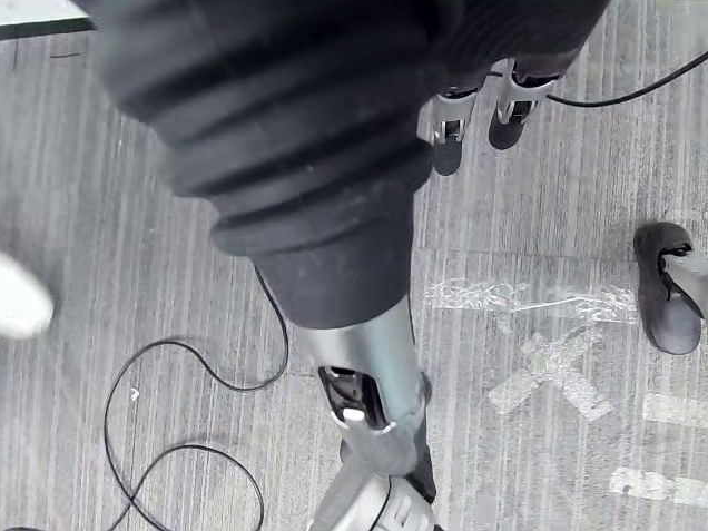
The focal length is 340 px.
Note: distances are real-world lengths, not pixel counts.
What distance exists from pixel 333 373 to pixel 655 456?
0.71m

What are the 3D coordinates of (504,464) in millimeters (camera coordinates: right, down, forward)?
(248, 328, 548)

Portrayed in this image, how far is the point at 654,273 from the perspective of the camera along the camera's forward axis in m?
0.51

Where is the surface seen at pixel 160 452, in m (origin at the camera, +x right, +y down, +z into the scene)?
(-0.376, 0.365, 0.631)

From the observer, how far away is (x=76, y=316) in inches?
26.35

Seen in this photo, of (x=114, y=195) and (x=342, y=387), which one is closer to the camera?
(x=342, y=387)

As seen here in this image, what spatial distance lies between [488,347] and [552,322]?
0.354 ft

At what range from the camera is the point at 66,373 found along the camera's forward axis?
66.9cm

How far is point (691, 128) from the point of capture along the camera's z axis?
52.4 centimetres

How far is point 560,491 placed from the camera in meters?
0.54

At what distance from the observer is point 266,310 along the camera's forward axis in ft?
2.00

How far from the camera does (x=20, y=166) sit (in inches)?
27.46

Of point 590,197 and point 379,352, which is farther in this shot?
point 590,197

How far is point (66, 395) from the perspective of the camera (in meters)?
0.67

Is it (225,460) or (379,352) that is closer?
(379,352)

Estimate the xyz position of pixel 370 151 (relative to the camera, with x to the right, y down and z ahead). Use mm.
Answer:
(3, -18, 53)

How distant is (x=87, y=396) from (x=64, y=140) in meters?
0.53

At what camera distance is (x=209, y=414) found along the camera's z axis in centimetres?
62.2

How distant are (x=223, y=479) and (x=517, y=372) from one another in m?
0.56

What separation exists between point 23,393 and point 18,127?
1.878 ft

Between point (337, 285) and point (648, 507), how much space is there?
2.458 feet
